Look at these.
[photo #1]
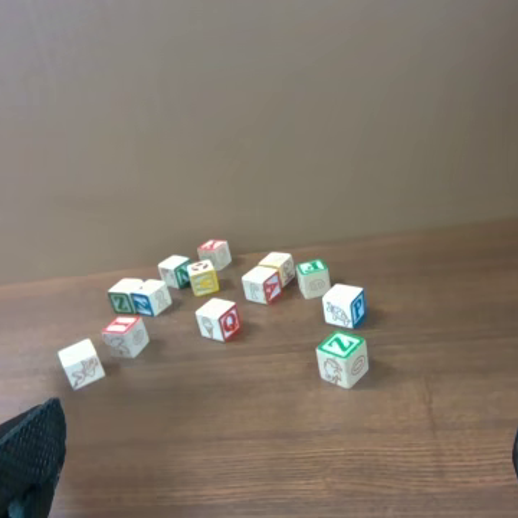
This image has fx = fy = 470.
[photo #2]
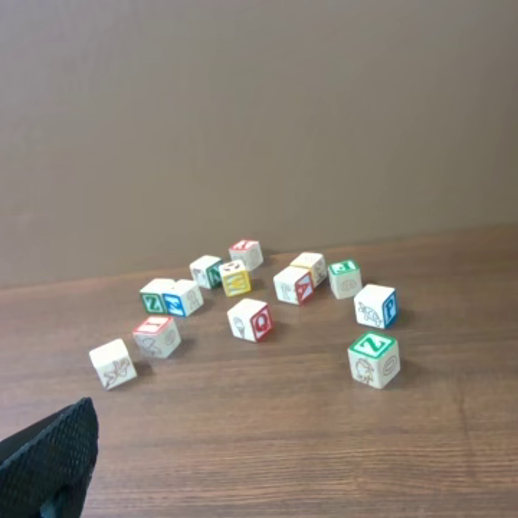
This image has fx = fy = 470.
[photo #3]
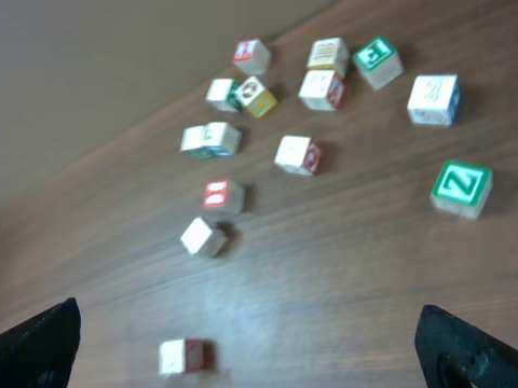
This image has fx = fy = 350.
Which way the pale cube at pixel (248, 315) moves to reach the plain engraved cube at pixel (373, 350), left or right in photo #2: right.
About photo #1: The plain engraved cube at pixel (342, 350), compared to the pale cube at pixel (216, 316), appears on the right side in the image.
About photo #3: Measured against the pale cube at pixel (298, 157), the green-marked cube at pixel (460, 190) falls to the right in the image.
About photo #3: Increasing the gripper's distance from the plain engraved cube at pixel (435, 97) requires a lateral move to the left.
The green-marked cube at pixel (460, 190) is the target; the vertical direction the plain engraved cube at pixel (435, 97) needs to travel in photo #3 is down.
